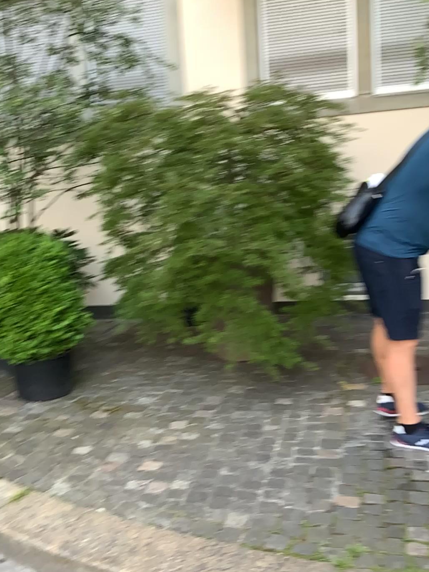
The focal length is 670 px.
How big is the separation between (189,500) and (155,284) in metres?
1.72

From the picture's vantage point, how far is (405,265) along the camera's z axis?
9.89ft

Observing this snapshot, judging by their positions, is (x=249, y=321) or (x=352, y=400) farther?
(x=249, y=321)

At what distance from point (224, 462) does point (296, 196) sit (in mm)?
1747

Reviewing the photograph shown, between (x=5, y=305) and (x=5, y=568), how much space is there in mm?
1722

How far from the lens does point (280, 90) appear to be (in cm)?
432

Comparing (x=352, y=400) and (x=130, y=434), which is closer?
(x=130, y=434)

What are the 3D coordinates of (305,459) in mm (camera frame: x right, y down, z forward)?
(431, 822, 3178)

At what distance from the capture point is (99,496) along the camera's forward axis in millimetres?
2932

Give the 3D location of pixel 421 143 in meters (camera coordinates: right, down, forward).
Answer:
(0.91, -0.63, 2.99)

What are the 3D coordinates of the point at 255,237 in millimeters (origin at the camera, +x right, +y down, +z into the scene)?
(243, -289, 3996)

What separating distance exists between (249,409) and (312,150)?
1.64m

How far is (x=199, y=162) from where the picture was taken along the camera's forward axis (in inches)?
156

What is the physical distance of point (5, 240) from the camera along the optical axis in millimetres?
4153

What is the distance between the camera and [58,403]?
4124mm

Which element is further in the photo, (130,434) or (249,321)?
(249,321)

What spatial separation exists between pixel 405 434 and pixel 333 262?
1.26m

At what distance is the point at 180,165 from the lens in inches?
158

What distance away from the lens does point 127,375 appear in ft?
15.1

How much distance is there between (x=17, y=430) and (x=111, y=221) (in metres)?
1.51

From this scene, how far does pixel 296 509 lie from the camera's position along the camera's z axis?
108 inches

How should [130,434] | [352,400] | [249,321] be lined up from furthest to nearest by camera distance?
[249,321] > [352,400] > [130,434]

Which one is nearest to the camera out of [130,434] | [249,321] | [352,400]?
[130,434]
